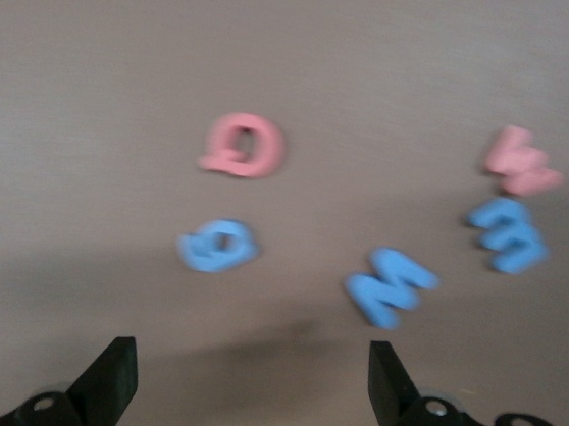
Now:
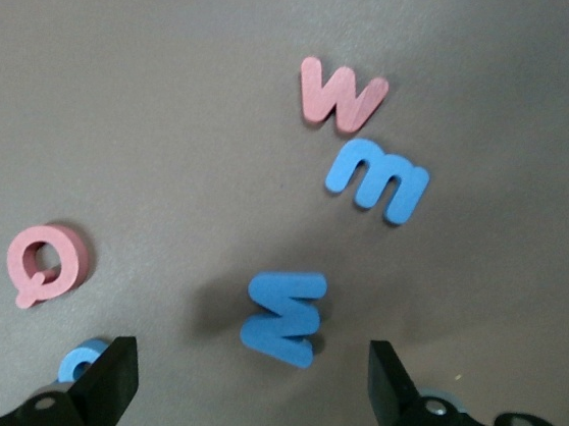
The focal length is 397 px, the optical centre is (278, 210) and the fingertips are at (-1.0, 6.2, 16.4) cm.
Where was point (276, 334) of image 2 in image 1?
[372, 293]
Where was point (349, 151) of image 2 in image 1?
[503, 205]
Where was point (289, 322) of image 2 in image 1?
[386, 291]
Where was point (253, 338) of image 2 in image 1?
[356, 287]
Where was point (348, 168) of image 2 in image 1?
[492, 216]
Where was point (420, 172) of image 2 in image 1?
[544, 249]
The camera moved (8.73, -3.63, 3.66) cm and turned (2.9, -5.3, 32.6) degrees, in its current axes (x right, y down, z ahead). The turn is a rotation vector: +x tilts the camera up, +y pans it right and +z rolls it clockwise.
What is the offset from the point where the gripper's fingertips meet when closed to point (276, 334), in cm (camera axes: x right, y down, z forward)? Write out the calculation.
In image 1: (372, 293)
Lens distortion: small
With the camera's turn undone = (372, 293) rotated by (-2.9, 5.3, -32.6) degrees = (448, 239)
Parallax in x = 448 - 276 = 172 px
Pixels from centre = 448 - 278 = 170 px
Depth = (focal length × move right - pixels from centre × move ahead) / parallax = (397 × 8.73 - 170 × 3.66) / 172 = (3465.81 - 622.2) / 172 = 2843.61 / 172 = 16.5 cm
Right of the camera = (x - centre x) × depth / focal length = (276 - 278) × 16.5 / 397 = -0.1 cm
Down from the camera = (y - centre y) × depth / focal length = (334 - 210) × 16.5 / 397 = 5.2 cm
Offset = (right, down, depth) - fingertips = (-0.1, 5.2, 16.5) - (-1.0, 6.2, 16.4) = (0.9, -1.0, 0.1) cm
Between the fingers? yes
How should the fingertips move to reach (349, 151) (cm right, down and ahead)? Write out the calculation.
In image 1: (503, 205)
Lens distortion: small
With the camera's turn undone = (503, 205) rotated by (-2.9, 5.3, -32.6) degrees = (515, 87)
Parallax in x = 515 - 349 = 166 px
Pixels from centre = 515 - 278 = 237 px
Depth = (focal length × move right - pixels from centre × move ahead) / parallax = (397 × 8.73 - 237 × 3.66) / 166 = (3465.81 - 867.42) / 166 = 2598.39 / 166 = 15.7 cm
Right of the camera = (x - centre x) × depth / focal length = (349 - 278) × 15.7 / 397 = 2.8 cm
Down from the camera = (y - centre y) × depth / focal length = (151 - 210) × 15.7 / 397 = -2.3 cm
Offset = (right, down, depth) - fingertips = (2.8, -2.3, 15.7) - (-1.0, 6.2, 16.4) = (3.8, -8.5, -0.7) cm
Between the fingers? no
